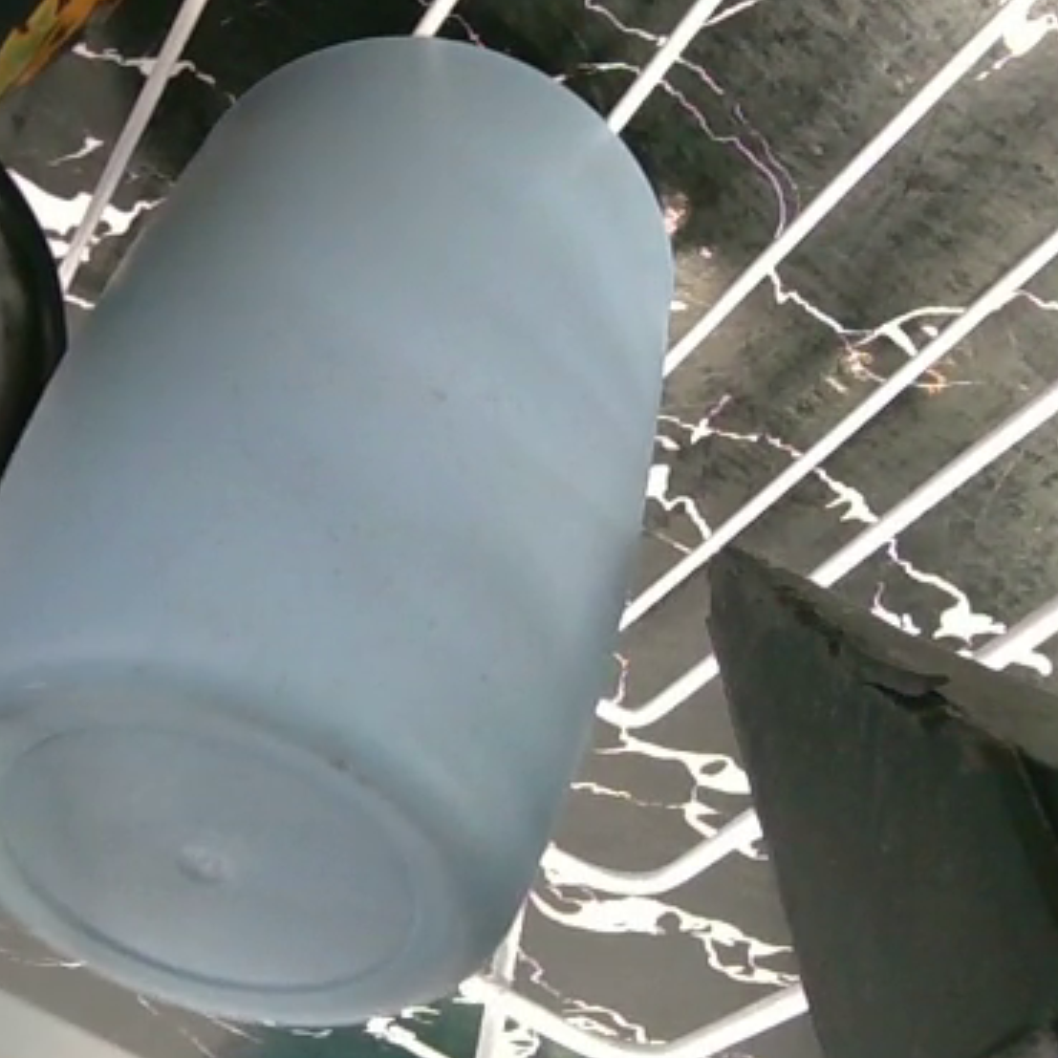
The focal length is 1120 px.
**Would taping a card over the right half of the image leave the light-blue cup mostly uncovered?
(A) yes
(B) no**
(A)

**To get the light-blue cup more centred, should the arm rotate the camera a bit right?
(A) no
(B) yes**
(A)

